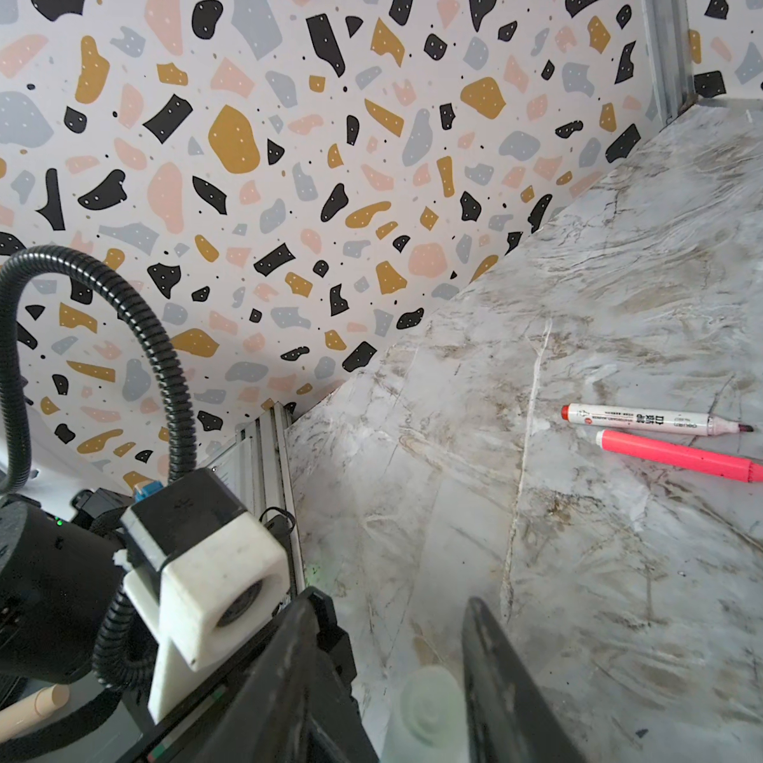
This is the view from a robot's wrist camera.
- Answer right or left: which side of the white pen at (649, 419) is the gripper on in the image?
- left
- In the camera image, which side of the pink pen at (734, 467) is the hand on: right or left?
- left
